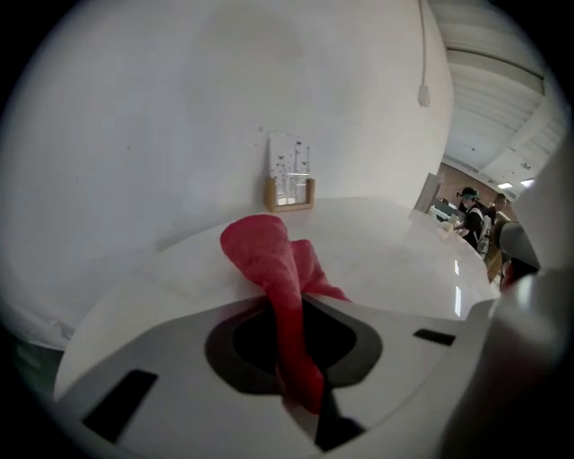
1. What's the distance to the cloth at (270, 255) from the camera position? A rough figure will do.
Around 10 cm
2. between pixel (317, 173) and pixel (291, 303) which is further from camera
Pixel (317, 173)
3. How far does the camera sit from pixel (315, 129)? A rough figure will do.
Around 23 cm
